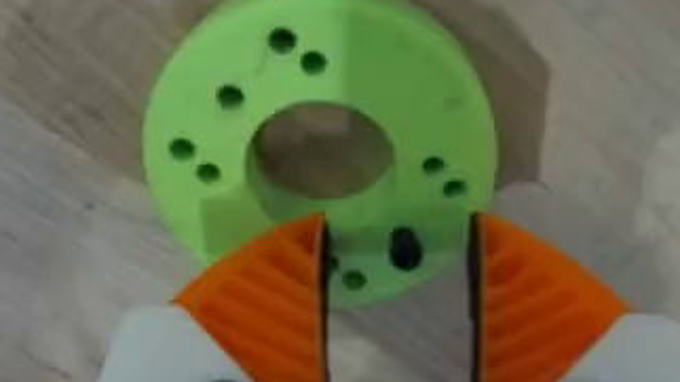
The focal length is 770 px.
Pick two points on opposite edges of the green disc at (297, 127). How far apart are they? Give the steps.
Physical span: about 9.1 cm
Opposite edges: (157, 82), (493, 190)
Span in pixels = sqrt((493 - 157)^2 + (190 - 82)^2) = 353 px
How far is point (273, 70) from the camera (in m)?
0.179
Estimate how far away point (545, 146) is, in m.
0.212
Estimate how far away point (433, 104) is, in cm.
18.4
